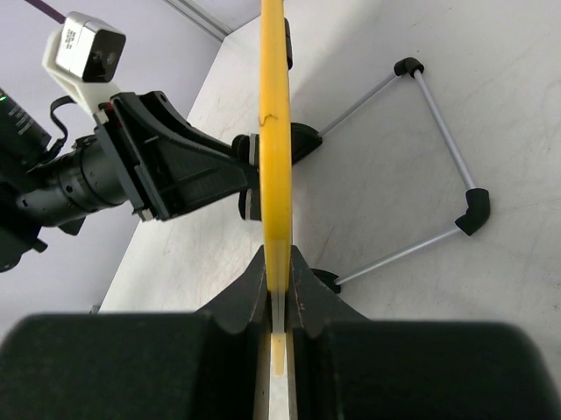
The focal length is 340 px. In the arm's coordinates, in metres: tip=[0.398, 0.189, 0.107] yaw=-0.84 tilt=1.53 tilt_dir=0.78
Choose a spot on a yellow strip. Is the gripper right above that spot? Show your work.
Yellow strip: pixel (275, 155)
Spot straight below the gripper: (402, 307)
Offset right in the picture: about 0.061 m (measured parallel to the ground, though from here the point appears left of the landing spot)
Offset up in the picture: about -0.021 m (measured parallel to the ground, though from here the point appears above the landing spot)
Picture right, in the arm's axes = (cos(yaw), sin(yaw)) = (cos(-0.84), sin(-0.84)) = (0.667, -0.745)
Picture up, in the arm's axes = (-sin(yaw), cos(yaw)) = (0.745, 0.667)
Move = offset right * picture right + offset up * picture up = 0.061 * (0.667, -0.745) + (-0.021) * (0.745, 0.667) = (0.025, -0.059) m
Target = tip + move = (0.398, 0.189) + (0.025, -0.059) = (0.423, 0.130) m
Length of the move = sqrt(0.025^2 + (-0.059)^2) = 0.064 m
Lined up (within 0.02 m)? 0.064 >= 0.02, so no
